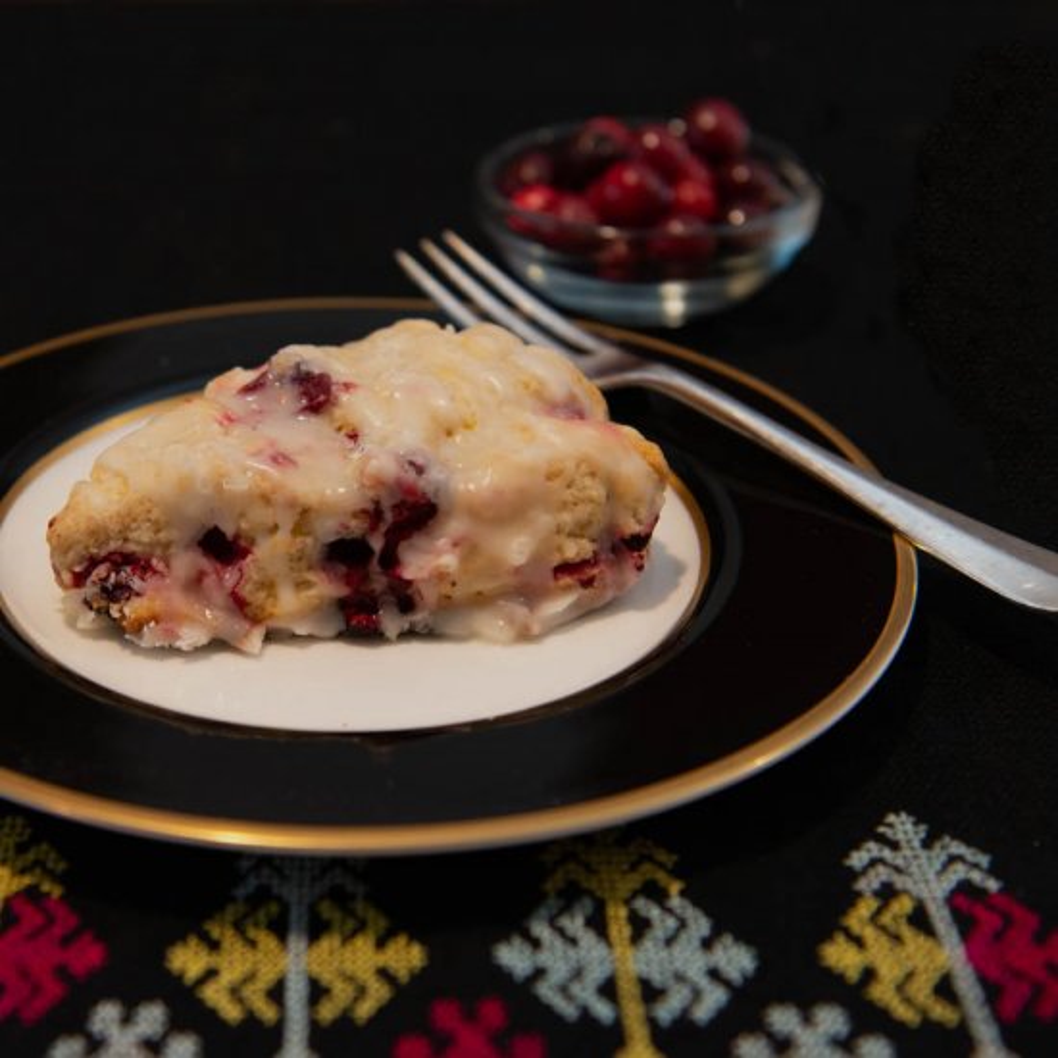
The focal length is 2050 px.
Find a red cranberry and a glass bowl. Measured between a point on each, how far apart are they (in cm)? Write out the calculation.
Red cranberry: at (629, 195), depth ≈ 42.8 cm
Glass bowl: at (654, 251), depth ≈ 42.1 cm
Difference in the image plane ≈ 1.4 cm
Depth difference = 42.8 - 42.1 = 0.7 cm
Distance = √(difference in the image plane² + depth difference²) = √(1.4² + 0.7²) = 1.6 cm
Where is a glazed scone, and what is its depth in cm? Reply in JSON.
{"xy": [366, 499], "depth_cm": 32.6}
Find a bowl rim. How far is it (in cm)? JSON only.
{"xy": [558, 131], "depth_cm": 46.5}
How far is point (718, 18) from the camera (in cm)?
57.6
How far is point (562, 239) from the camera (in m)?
0.425
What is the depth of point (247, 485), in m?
0.323
